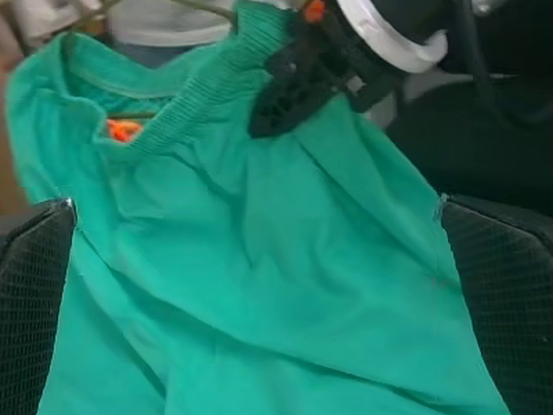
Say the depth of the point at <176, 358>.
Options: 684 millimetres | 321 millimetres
321 millimetres
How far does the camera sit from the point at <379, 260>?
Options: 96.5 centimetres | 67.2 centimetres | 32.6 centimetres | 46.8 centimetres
32.6 centimetres
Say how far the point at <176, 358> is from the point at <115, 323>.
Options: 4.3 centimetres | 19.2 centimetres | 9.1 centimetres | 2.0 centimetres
4.3 centimetres
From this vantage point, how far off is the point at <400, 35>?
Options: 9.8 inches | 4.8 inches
9.8 inches
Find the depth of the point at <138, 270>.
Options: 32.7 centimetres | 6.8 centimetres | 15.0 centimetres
32.7 centimetres
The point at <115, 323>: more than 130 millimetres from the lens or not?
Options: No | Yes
Yes
